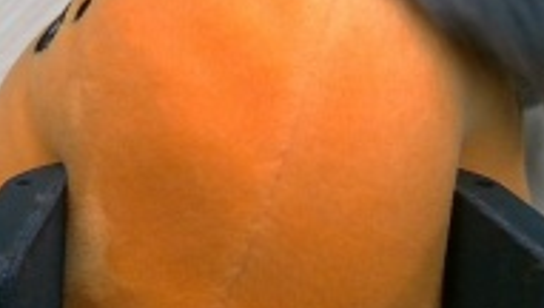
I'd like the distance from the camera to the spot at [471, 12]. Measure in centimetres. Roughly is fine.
9 cm from the camera.
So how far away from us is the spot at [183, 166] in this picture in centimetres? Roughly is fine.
Close to 8 cm.
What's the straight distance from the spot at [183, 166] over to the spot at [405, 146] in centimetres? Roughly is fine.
Around 3 cm.
